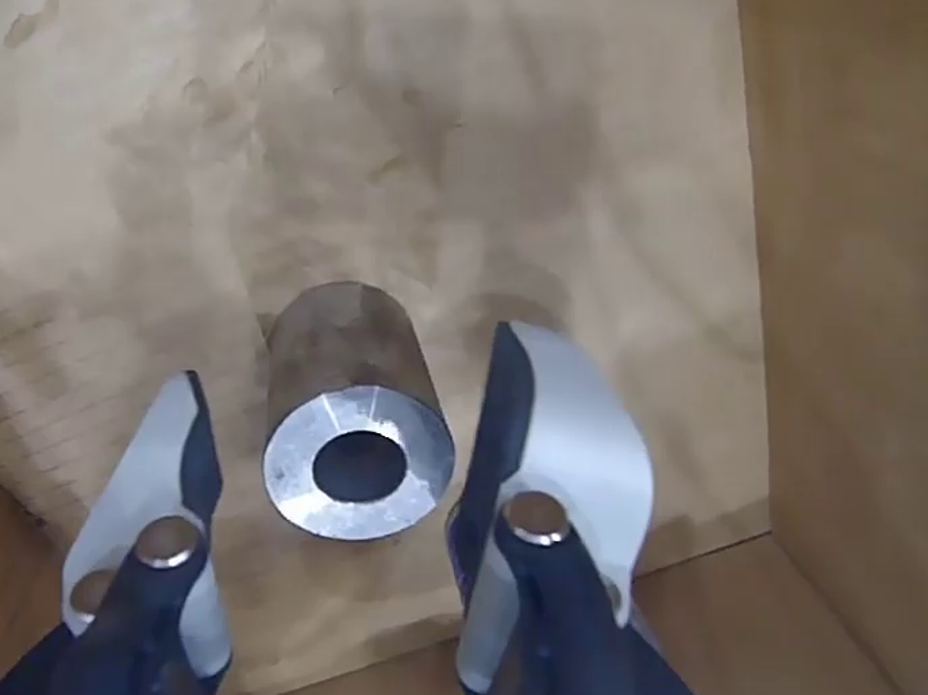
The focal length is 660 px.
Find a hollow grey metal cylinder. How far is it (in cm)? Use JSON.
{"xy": [362, 448], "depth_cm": 13.2}
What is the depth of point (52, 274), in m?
0.16
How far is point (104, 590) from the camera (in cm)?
8.2
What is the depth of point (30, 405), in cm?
17.6
